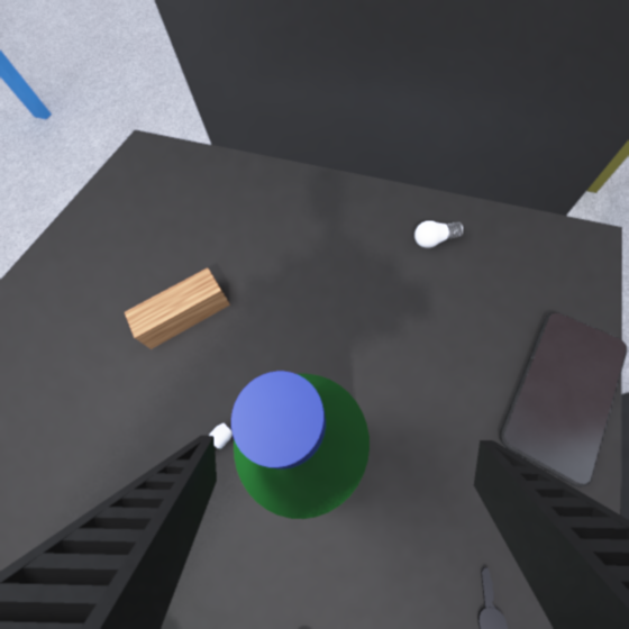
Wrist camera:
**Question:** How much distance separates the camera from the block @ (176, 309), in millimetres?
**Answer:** Roughly 342 mm.

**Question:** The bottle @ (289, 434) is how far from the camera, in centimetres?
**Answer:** Looks like 10.6 cm.

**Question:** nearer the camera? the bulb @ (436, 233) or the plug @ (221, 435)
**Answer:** The plug, by the look of it.

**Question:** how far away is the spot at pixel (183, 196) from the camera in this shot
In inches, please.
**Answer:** 18.1 in from the camera.

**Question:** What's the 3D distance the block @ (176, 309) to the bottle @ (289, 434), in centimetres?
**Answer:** roughly 27.3 cm

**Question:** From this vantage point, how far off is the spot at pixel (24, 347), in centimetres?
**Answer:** The spot at pixel (24, 347) sits about 37.4 cm away.

